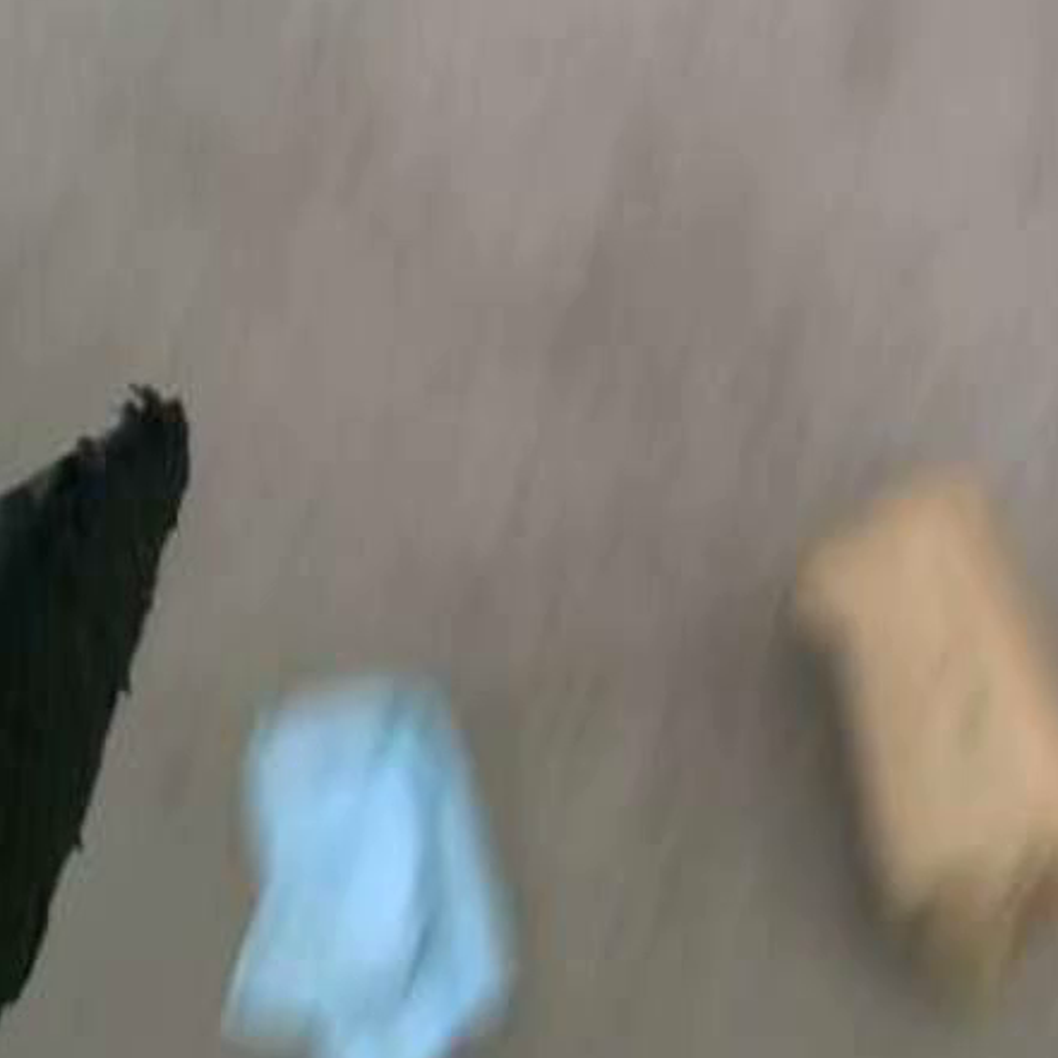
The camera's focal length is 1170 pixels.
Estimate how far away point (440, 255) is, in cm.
64.1
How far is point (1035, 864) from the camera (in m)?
0.49
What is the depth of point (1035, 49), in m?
0.63
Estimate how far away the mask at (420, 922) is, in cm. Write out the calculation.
True size ~ 10.8 cm
Edges: (253, 908), (511, 930)
Apparent size = sqrt((511 - 253)**2 + (930 - 908)**2) = 259 px
Distance from the camera = focal length * true size / apparent size = 1170 * 10.8 / 259 = 48.8 cm
